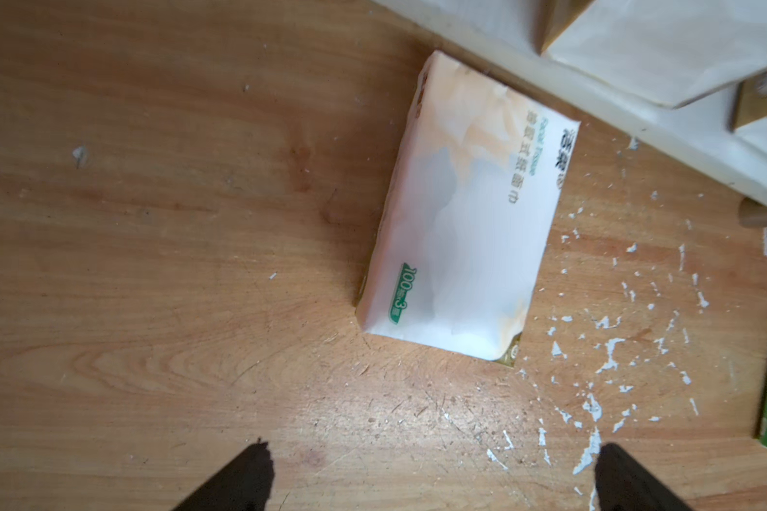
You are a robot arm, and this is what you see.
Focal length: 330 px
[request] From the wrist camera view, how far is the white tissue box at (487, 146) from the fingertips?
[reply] 13.2 cm
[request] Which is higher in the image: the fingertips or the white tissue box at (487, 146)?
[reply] the white tissue box at (487, 146)
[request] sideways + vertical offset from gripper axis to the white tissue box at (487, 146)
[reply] right: 2.9 cm / up: 6.7 cm
